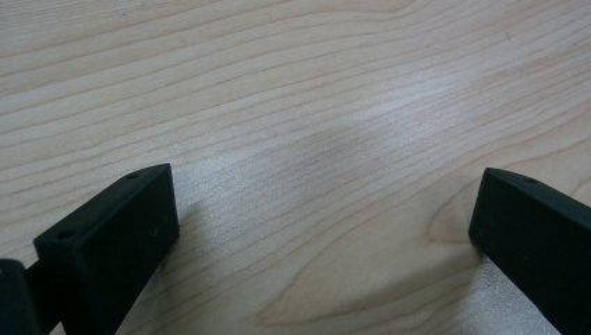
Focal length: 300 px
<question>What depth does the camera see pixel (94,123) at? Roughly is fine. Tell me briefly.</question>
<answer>0.12 metres.</answer>
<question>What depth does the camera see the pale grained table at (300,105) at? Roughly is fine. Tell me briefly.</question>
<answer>0.12 metres.</answer>
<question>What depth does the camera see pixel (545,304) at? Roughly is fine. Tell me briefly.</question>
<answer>0.06 metres.</answer>
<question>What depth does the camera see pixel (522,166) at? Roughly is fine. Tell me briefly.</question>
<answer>0.11 metres.</answer>
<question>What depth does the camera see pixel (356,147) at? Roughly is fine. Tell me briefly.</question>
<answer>0.11 metres.</answer>
